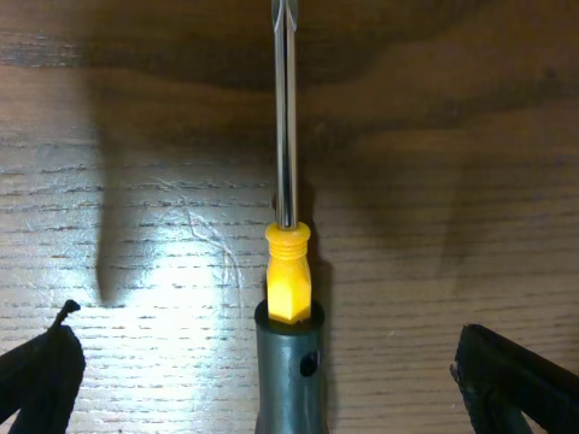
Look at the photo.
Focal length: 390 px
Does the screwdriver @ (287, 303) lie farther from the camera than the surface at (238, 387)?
No

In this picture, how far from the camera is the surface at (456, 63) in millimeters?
Approx. 89 millimeters

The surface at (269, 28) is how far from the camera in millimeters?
Approx. 82 millimeters

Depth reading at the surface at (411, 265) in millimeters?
Approx. 110 millimeters

